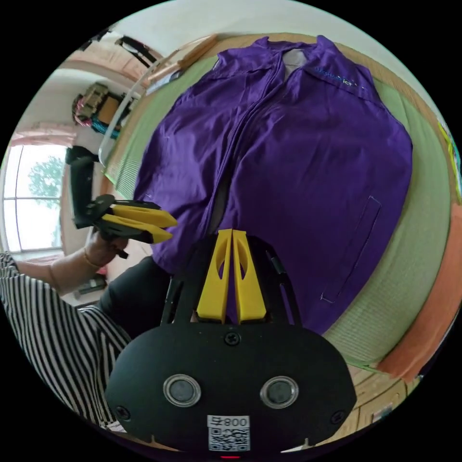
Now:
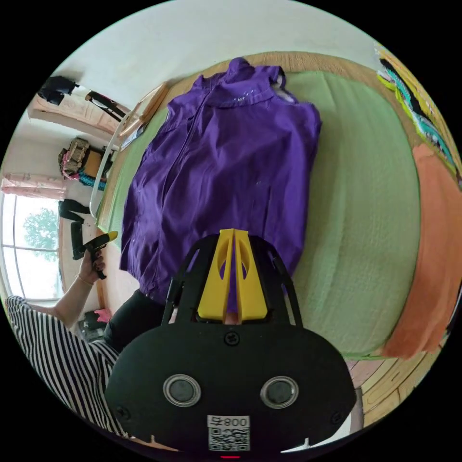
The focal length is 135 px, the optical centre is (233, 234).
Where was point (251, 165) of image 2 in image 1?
[333, 148]
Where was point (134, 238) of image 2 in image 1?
[151, 194]
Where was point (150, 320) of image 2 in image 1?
[160, 295]
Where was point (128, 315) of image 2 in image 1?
[134, 286]
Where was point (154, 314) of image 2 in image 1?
[166, 290]
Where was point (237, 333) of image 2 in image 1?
on the gripper
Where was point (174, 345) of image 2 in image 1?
on the gripper
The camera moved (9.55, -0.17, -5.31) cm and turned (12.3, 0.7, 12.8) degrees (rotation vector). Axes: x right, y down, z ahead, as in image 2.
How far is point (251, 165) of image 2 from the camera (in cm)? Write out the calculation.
Match in image 1: (333, 148)
Lens distortion: too large to triangulate
Depth by eye ≈ 24.2 cm
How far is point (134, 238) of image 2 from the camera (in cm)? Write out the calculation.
Match in image 1: (151, 194)
Lens distortion: too large to triangulate
Depth by eye ≈ 40.7 cm
